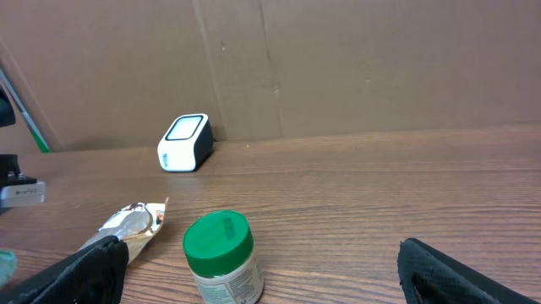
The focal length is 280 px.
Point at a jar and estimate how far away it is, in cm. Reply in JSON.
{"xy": [224, 264], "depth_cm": 24.2}
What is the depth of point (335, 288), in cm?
28.2
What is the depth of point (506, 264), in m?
0.272
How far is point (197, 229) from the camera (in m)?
0.275
